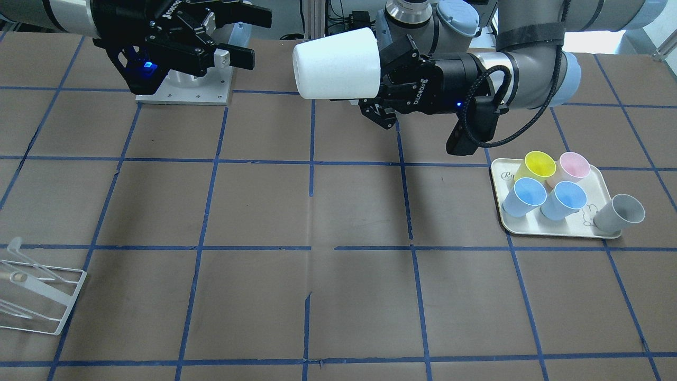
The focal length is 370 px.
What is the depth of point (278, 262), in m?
0.83
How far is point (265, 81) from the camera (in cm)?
110.5
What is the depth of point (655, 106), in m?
1.13
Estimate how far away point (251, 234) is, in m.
0.86
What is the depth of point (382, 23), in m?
0.91
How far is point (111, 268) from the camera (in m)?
0.81
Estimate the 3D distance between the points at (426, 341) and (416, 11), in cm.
74.8
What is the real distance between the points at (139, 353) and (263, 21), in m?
0.67
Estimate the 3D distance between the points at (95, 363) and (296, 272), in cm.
42.2
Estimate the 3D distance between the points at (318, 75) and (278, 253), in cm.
53.7
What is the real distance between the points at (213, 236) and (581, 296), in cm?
85.0
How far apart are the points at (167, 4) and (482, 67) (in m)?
0.37
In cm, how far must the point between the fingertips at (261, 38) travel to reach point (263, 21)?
4.4
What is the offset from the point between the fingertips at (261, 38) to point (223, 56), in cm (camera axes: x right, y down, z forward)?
-3.0, 3.6, -4.1
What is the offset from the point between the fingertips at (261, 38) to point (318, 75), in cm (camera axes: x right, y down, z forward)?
6.9, 5.6, -4.1
